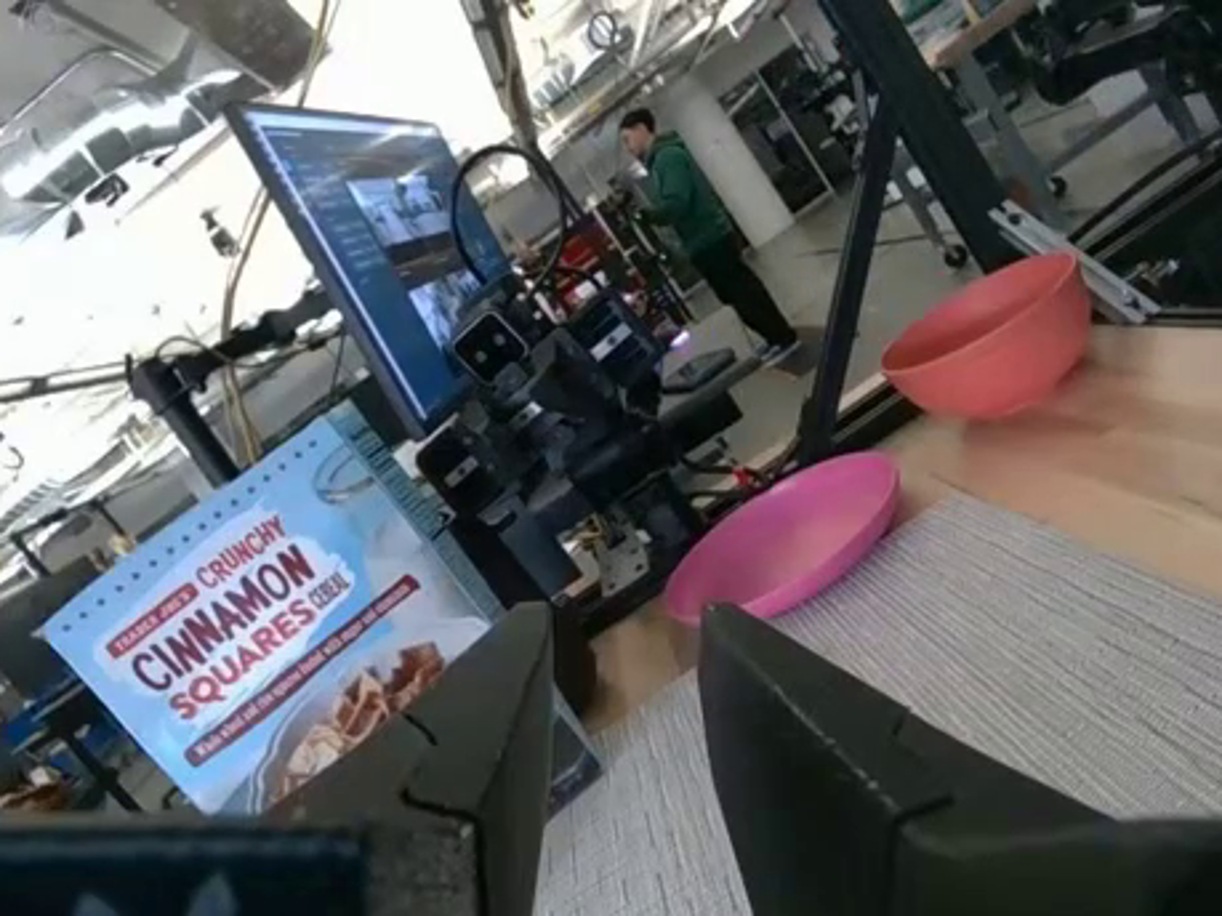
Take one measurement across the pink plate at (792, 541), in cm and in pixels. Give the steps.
Real span ≈ 18.5 cm
Edges: (678, 617), (895, 472)
Apparent span = √((895 - 678)² + (617 - 472)²) = 261 px
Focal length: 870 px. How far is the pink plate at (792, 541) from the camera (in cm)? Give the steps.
Depth = focal length × real span / apparent span = 870 × 18.5 / 261 = 61.7 cm
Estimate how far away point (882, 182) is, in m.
0.692
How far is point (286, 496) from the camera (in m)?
0.503
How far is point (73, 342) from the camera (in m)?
4.539
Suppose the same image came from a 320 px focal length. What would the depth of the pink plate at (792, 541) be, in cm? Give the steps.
Depth = focal length × real span / apparent span = 320 × 18.5 / 261 = 22.7 cm
